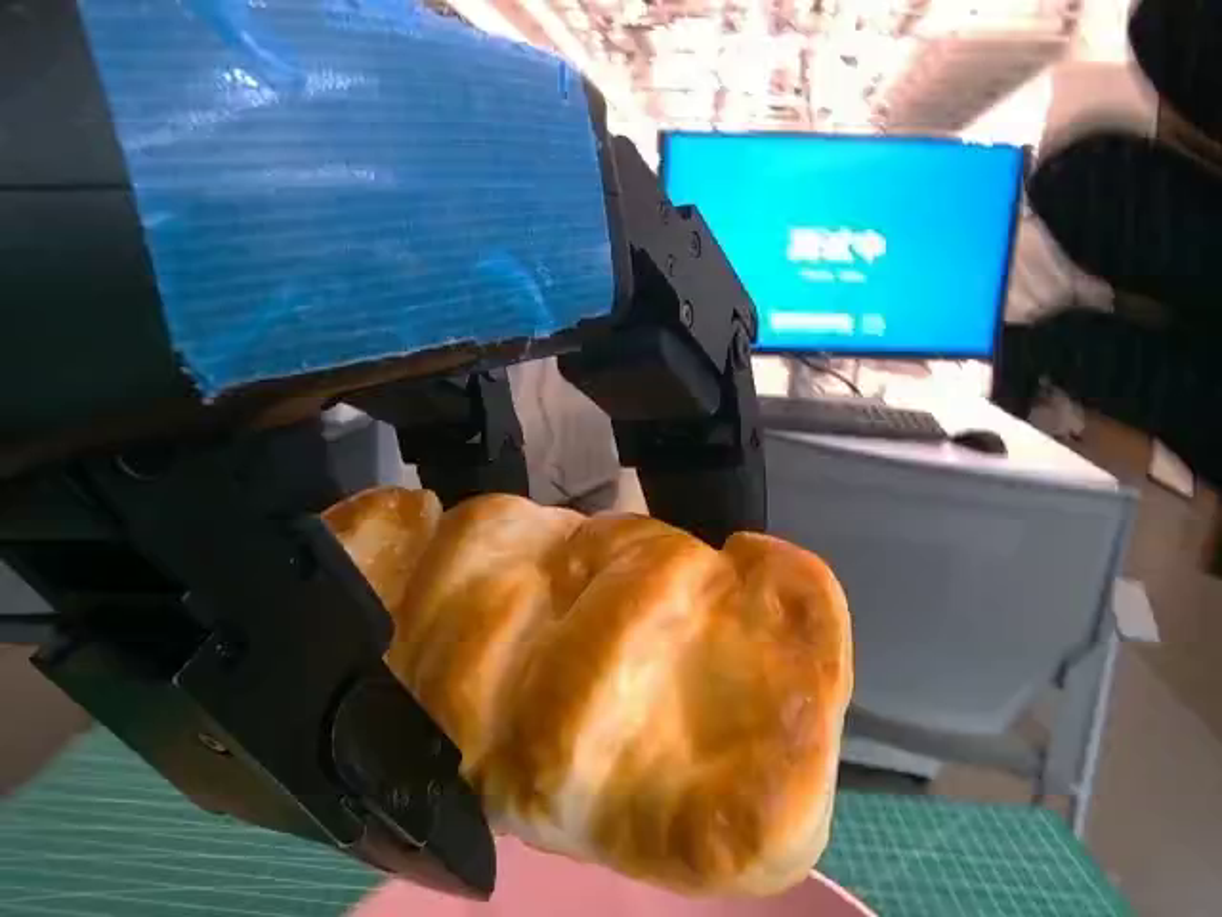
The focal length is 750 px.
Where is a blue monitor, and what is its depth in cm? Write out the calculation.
Pixel: (867, 247)
Edges: (835, 354), (844, 137)
Apparent size = √((844 - 835)² + (354 - 137)²) = 217 px
Actual size ≈ 30.5 cm
Distance = focal length × actual size / apparent size = 750 × 30.5 / 217 = 105.4 cm
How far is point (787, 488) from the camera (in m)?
0.949
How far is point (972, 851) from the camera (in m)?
0.419
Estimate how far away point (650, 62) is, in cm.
374.7
